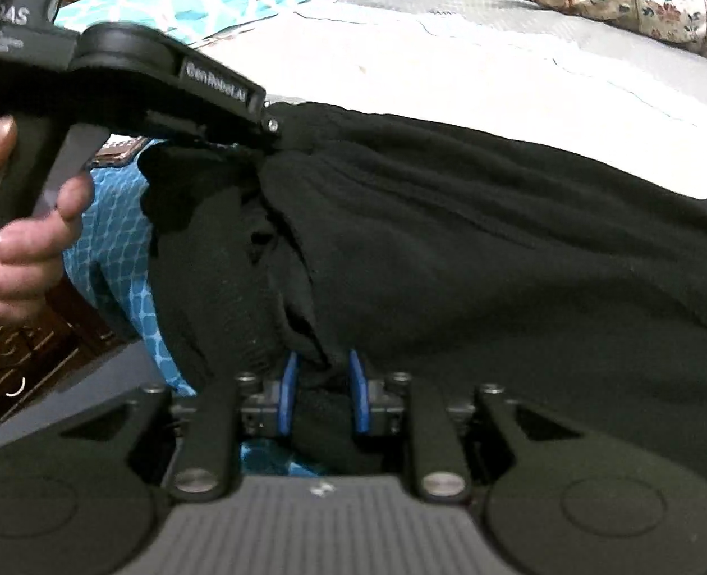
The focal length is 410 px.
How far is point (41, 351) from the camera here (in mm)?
567

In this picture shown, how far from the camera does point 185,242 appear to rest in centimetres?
18.8

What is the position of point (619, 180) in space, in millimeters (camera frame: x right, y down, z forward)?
(160, -60, 207)

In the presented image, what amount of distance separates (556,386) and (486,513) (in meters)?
0.095

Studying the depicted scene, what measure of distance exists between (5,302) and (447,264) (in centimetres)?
18.7

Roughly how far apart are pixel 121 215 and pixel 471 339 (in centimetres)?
23.0

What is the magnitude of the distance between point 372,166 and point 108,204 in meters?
0.194

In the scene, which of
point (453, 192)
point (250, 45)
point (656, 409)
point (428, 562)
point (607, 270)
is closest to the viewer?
point (428, 562)

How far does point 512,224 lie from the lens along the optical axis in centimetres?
19.3

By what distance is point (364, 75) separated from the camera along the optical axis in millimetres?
347

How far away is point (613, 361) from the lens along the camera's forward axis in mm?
133

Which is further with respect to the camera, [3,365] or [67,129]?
[3,365]

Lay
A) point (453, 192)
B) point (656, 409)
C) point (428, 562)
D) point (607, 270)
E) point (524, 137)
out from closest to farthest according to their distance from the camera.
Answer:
point (428, 562)
point (656, 409)
point (607, 270)
point (453, 192)
point (524, 137)

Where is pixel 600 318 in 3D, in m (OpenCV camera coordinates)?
(0.097, 0.013, 0.144)

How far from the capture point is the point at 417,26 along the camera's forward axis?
449 mm

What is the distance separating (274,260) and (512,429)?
131 millimetres

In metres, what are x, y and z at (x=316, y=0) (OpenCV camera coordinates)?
(-0.059, -0.530, 0.645)

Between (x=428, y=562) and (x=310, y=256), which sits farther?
(x=310, y=256)

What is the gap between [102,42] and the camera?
0.101m

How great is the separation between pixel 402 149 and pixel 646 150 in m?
0.212

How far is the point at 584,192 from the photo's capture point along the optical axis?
0.203 meters

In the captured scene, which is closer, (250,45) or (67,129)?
(67,129)

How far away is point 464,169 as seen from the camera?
21.8 centimetres
